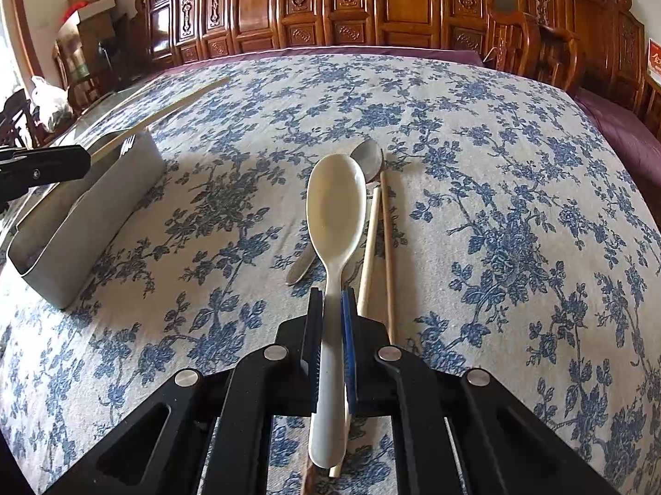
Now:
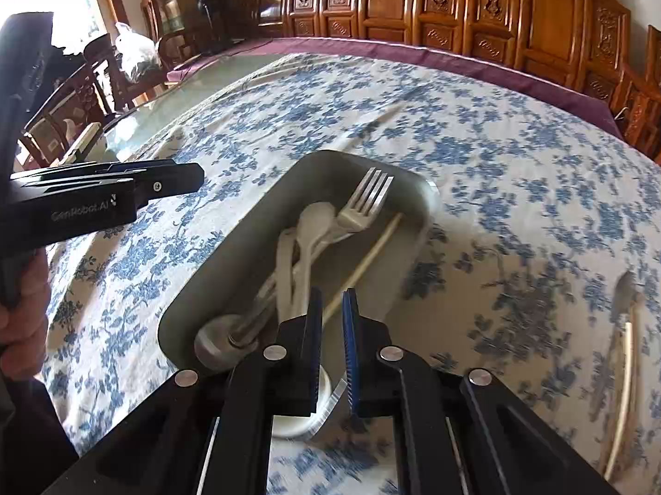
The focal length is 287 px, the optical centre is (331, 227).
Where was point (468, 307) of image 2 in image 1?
[172, 206]
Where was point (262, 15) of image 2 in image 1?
[155, 49]
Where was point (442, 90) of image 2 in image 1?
[248, 72]
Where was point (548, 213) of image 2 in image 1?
[286, 126]
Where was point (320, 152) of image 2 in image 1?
[105, 136]
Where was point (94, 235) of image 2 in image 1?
[6, 236]
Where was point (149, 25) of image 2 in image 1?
[60, 76]
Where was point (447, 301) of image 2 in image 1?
[160, 205]
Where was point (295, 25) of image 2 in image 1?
[182, 54]
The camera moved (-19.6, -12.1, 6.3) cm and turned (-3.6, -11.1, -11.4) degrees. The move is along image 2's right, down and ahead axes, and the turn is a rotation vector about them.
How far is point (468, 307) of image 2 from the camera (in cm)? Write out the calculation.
In image 1: (172, 206)
Lens distortion: too large to triangulate
Estimated depth: about 19.4 cm
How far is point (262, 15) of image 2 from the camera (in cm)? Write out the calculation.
In image 1: (155, 49)
Lens distortion: too large to triangulate
Estimated depth: about 131.5 cm
